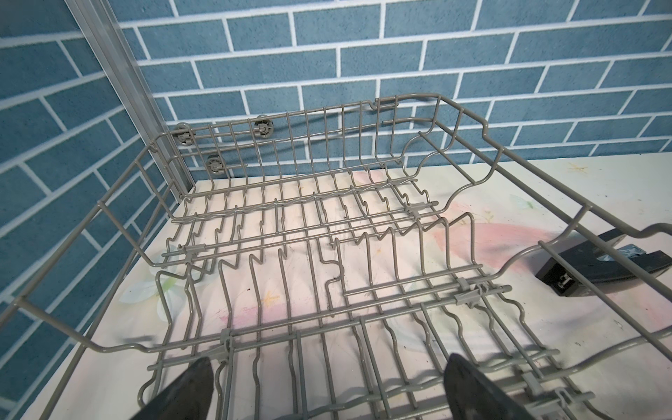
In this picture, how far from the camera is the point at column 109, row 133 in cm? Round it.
33
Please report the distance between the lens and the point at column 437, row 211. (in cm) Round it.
32
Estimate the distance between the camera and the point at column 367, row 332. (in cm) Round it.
21
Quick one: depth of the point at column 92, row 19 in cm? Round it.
29
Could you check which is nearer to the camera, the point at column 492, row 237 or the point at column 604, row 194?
point at column 492, row 237
